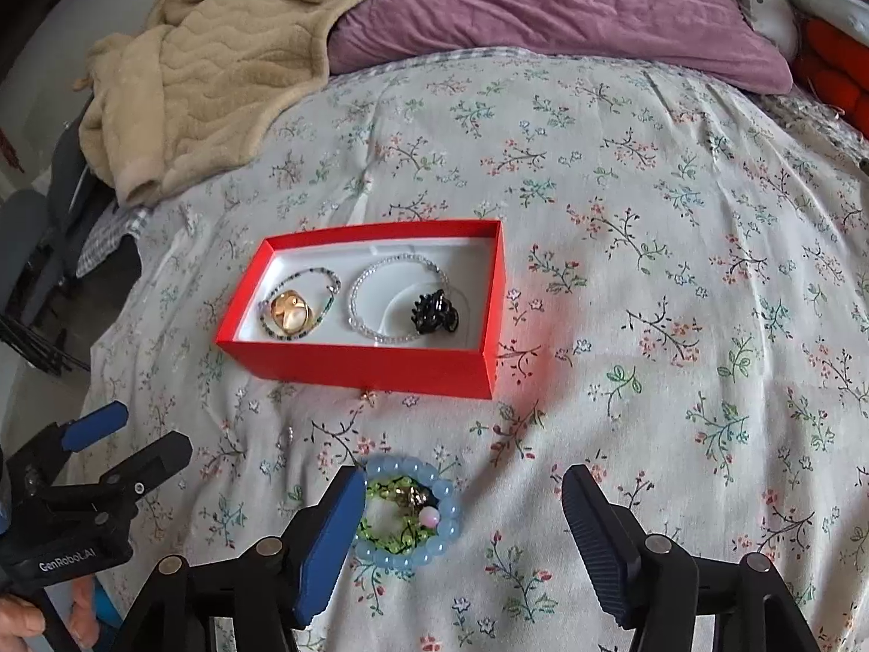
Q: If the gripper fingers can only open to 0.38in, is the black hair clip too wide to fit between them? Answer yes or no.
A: Yes.
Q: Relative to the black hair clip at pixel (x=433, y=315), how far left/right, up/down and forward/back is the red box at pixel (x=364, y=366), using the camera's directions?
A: 1.6in to the left; 1.1in down; 0.3in forward.
